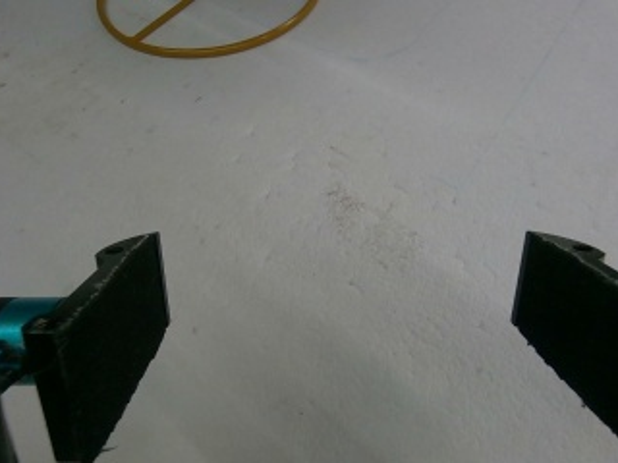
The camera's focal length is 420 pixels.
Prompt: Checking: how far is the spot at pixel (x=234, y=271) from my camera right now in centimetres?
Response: About 18.0 cm.

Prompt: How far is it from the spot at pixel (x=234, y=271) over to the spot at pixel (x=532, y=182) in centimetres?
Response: About 14.4 cm.

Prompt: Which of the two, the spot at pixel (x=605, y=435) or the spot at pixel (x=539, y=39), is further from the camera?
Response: The spot at pixel (x=539, y=39).

